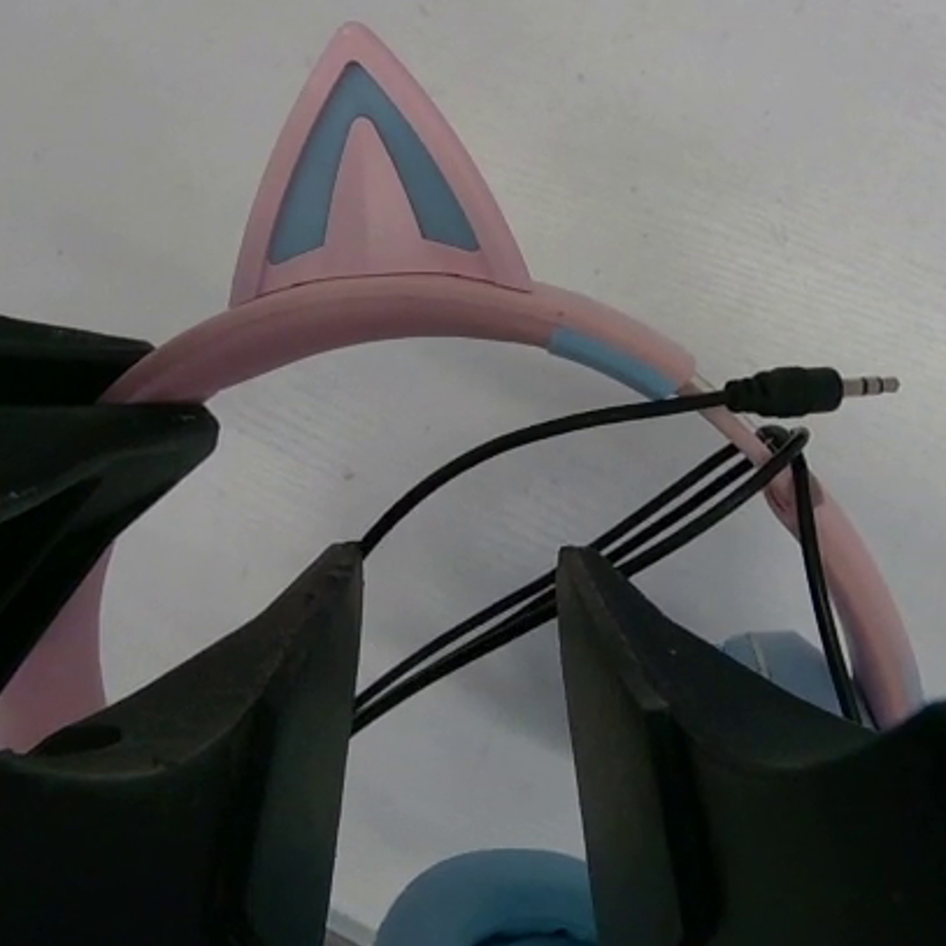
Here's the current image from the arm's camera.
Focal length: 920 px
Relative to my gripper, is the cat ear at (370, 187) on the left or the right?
Left, I think.
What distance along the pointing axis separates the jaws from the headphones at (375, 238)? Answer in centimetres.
It's 4.2 centimetres.
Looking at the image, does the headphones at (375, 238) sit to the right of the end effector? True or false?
False
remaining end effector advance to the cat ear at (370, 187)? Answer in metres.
The cat ear at (370, 187) is 0.047 metres ahead.
